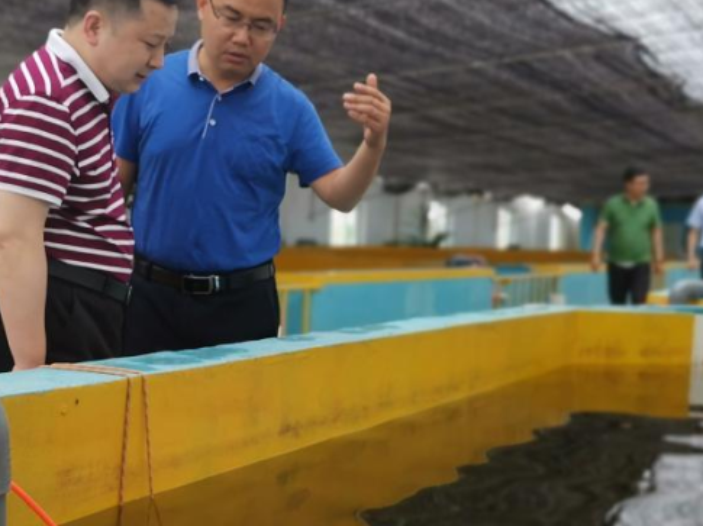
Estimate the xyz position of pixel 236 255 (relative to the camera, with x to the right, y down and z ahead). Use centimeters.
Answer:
(-36, -2, 302)

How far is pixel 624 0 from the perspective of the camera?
28.2ft

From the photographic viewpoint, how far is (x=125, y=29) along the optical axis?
2.29m

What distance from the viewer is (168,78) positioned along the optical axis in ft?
9.90

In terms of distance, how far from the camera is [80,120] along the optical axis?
2.22 m

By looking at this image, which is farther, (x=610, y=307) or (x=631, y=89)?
(x=631, y=89)

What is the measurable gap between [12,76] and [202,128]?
0.79 m

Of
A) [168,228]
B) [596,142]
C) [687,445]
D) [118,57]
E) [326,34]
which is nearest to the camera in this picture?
[118,57]

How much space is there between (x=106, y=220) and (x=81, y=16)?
0.48 meters

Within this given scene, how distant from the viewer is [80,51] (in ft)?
7.47

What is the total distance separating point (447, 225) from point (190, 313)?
2902 cm

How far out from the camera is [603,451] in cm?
410

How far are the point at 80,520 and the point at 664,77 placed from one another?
10.5 meters

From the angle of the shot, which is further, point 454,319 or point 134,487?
point 454,319

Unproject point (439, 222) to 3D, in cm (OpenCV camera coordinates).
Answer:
(273, -123, 3135)

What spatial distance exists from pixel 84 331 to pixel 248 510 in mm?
732

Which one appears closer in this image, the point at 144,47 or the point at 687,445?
the point at 144,47

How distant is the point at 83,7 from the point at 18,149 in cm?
41

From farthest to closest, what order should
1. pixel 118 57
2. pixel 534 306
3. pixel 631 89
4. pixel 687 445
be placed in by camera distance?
pixel 631 89 > pixel 534 306 > pixel 687 445 > pixel 118 57

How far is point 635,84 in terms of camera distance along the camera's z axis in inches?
477

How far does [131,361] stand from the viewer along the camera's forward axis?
2733mm

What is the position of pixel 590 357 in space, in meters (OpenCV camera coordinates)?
(1.54, 0.62, 6.45)

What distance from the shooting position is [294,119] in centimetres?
303
